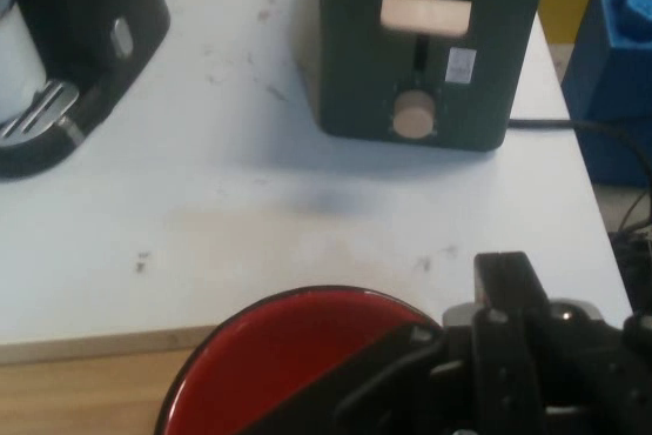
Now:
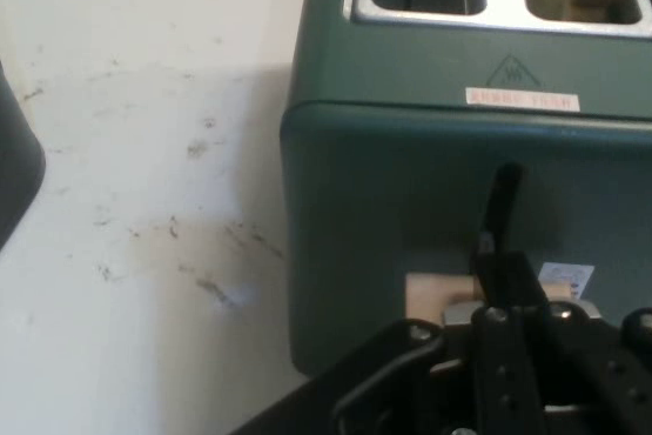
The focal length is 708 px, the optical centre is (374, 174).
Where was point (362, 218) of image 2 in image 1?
[357, 17]
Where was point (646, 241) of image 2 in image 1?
[500, 35]
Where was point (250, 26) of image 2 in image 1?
out of view
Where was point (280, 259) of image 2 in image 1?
[314, 78]
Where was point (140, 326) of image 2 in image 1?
[232, 107]
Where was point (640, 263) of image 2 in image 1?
[500, 50]
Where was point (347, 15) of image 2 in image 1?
out of view
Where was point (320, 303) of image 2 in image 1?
[336, 76]
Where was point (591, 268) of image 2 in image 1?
[475, 52]
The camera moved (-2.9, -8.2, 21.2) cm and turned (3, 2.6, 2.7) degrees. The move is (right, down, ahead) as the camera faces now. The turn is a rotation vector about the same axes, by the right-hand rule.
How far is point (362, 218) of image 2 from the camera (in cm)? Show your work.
In image 1: (357, 17)
Lens distortion: small
With the camera's turn undone = (357, 17) rotated by (-3, -2.6, -2.7) degrees = (319, 57)
Disparity in y = 57 − 218 = -161 px
Pixels from centre = 57 − 174 = -117 px
Depth = (focal length × move down − pixels from centre × move ahead) / disparity = (708 × (-8.2) − (-117) × 21.2) / (-161) = (-5805.6 − (-2480.4)) / (-161) = -3325.2 / (-161) = 20.7 cm
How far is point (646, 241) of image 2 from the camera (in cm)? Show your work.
In image 1: (500, 35)
Lens distortion: small
With the camera's turn undone = (500, 35) rotated by (-3, -2.6, -2.7) degrees = (460, 69)
Disparity in x = 460 − 646 = -186 px
Pixels from centre = 460 − 374 = 86 px
Depth = (focal length × move right − pixels from centre × move ahead) / disparity = (708 × (-2.9) − 86 × 21.2) / (-186) = (-2053.2 − 1823.2) / (-186) = -3876.4 / (-186) = 20.8 cm
